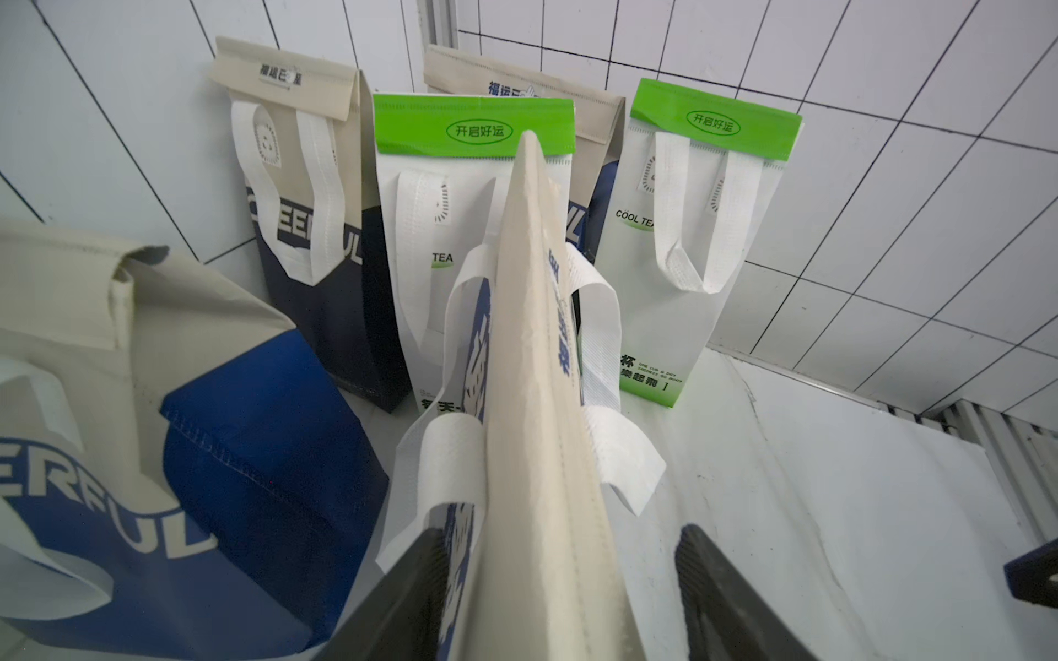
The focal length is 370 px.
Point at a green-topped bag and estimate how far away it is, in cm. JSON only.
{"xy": [698, 240], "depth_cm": 29.1}
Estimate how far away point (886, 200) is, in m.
0.367
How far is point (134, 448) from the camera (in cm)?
12.5
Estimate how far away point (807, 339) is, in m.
0.485
